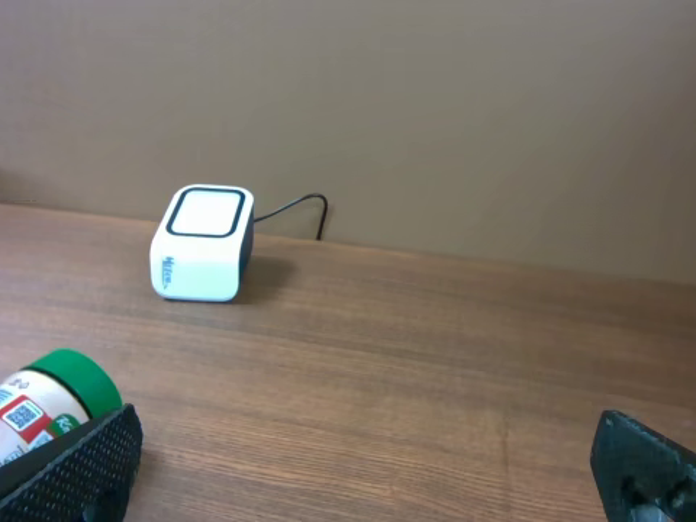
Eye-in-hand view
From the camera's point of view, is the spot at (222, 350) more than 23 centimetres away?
Yes.
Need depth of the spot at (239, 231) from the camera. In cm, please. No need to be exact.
49 centimetres.
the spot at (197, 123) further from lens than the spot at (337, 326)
Yes.
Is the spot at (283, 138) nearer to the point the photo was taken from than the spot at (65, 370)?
No.
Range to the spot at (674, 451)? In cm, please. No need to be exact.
7 centimetres.
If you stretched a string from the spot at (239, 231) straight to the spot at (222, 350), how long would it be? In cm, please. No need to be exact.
13 centimetres.
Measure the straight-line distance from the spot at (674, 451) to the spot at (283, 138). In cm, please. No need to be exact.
57 centimetres.
